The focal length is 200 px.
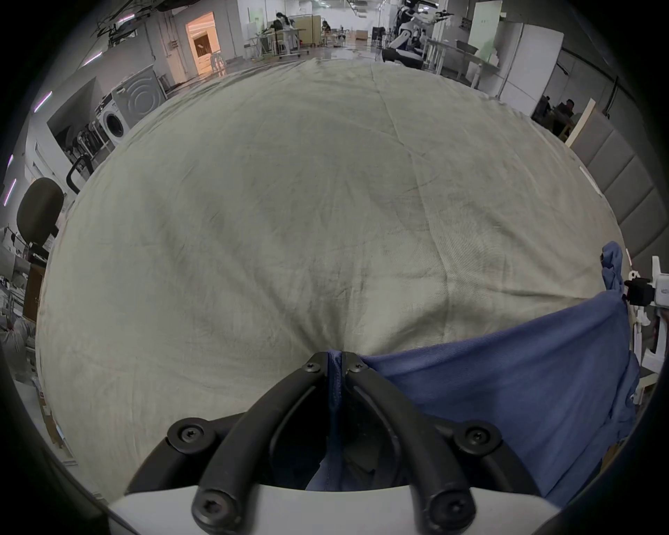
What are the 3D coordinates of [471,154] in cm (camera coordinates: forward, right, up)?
(16.3, 15.3, 12.8)

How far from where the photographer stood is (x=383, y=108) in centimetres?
19.8

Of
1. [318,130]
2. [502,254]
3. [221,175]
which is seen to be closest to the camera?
[502,254]

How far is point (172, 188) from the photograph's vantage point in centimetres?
14.2

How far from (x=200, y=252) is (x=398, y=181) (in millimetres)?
153

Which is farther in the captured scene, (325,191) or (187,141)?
(187,141)

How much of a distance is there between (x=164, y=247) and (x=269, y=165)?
10.7cm

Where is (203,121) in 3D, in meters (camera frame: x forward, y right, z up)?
(0.205, -0.202, 0.226)

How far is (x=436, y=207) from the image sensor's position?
4.98 inches

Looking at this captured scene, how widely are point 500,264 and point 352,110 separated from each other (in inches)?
8.88

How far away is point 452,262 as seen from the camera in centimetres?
11.0

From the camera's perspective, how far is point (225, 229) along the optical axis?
12.2 centimetres

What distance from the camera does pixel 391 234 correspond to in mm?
118

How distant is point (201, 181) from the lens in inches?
5.56

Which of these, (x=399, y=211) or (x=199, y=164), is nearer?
(x=399, y=211)

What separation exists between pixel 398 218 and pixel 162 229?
18.4cm

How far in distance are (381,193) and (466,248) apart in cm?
7.0

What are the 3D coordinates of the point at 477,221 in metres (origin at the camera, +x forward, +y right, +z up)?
(0.123, 0.108, 0.036)

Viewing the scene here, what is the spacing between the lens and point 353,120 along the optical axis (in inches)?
7.00

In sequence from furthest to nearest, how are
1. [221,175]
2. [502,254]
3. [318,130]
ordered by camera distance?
[318,130], [221,175], [502,254]

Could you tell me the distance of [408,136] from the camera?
167 millimetres

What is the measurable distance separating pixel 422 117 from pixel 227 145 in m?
0.238

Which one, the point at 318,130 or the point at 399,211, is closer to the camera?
the point at 399,211
